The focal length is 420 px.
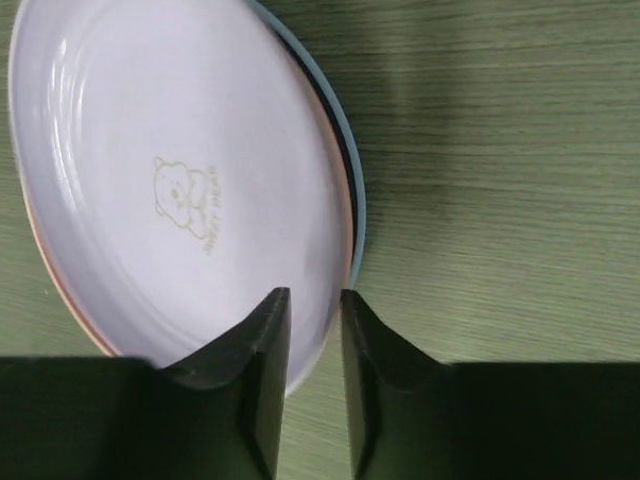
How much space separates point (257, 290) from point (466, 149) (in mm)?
112

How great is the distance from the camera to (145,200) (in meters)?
0.212

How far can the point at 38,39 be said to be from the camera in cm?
18.2

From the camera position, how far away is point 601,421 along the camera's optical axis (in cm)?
3.1

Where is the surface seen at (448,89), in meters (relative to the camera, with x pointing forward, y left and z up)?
(0.158, -0.049, 0.057)

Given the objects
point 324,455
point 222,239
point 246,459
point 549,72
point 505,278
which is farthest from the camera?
point 324,455

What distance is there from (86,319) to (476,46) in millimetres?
235

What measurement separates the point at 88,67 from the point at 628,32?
0.213 m

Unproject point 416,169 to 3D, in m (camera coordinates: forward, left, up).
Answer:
(0.174, -0.040, 0.029)

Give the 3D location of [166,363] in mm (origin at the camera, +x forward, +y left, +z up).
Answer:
(229, 85, -68)

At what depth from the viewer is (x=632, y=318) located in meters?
0.161

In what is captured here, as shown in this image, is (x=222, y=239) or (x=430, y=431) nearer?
(x=430, y=431)

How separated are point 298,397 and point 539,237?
16.5cm

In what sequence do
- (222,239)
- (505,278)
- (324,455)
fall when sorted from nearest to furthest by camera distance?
(505,278) < (222,239) < (324,455)

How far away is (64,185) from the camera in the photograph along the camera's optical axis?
0.737ft

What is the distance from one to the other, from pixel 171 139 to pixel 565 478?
0.643 feet

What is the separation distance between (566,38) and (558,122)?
2.7 centimetres

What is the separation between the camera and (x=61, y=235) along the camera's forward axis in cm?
23.0

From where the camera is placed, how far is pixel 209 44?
162 millimetres

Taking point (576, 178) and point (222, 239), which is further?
point (222, 239)

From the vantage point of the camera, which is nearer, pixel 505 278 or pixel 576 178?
pixel 576 178

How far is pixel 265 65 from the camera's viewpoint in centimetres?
15.2

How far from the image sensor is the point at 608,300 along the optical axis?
0.162 m
